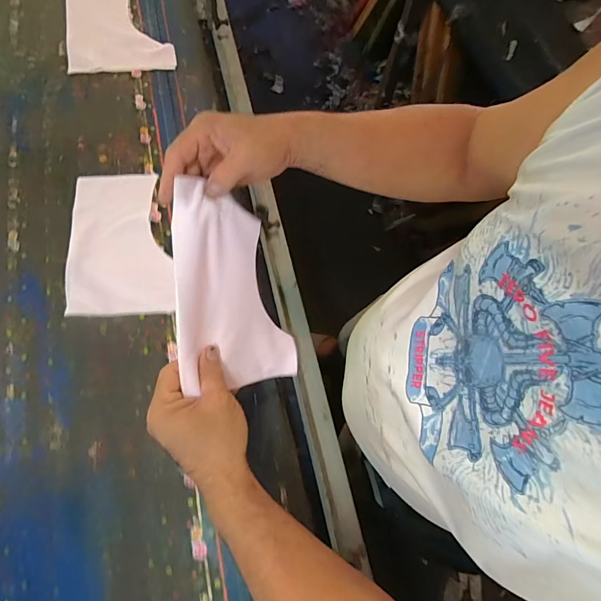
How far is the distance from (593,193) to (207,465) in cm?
35.5

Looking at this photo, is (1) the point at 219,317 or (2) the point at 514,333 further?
(1) the point at 219,317

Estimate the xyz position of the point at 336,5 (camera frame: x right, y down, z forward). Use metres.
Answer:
(0.225, -1.830, 2.341)

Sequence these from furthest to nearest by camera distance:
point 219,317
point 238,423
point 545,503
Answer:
1. point 219,317
2. point 238,423
3. point 545,503

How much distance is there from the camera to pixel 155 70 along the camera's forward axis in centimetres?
69.1

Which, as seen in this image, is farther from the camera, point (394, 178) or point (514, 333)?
point (394, 178)

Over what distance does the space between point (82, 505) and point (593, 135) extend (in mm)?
594

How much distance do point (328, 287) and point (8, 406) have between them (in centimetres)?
91.9

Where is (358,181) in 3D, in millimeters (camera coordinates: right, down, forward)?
(70, -143, 457)

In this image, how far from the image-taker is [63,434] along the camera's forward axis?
0.48 meters

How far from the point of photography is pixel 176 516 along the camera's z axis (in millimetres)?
458

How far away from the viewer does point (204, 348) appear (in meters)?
0.41

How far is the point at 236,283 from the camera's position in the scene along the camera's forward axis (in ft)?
1.44

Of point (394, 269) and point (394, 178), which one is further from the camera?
point (394, 269)

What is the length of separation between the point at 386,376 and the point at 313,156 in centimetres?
25.2

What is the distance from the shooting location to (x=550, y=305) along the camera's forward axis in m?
0.24

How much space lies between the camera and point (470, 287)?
1.022 feet

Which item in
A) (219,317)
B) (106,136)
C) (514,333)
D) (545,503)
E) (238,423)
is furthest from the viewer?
(106,136)

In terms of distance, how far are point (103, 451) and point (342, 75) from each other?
216.4 cm

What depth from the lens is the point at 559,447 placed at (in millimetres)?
229

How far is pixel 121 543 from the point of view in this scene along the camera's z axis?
0.44 m

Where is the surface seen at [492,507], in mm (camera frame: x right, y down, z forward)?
(127, 138, 256)

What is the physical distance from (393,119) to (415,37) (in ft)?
4.15
